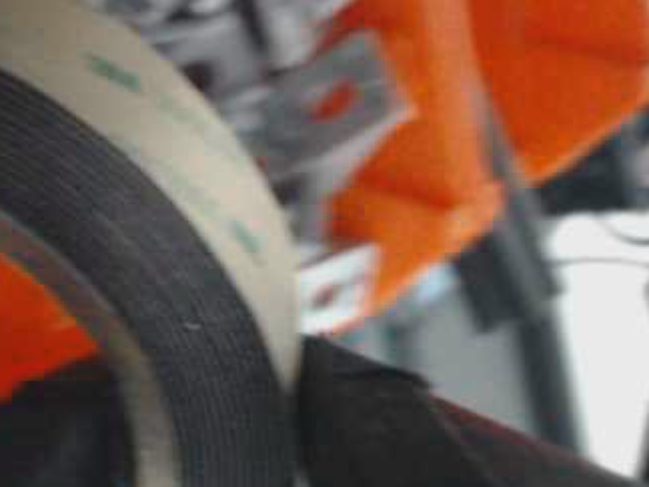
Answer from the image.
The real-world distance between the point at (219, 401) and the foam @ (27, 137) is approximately 3.6 centimetres.
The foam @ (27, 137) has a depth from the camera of 12.3 centimetres.
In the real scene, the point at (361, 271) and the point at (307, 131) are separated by 4.2 centimetres, point to point.
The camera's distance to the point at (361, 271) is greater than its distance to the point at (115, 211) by 15.7 centimetres.
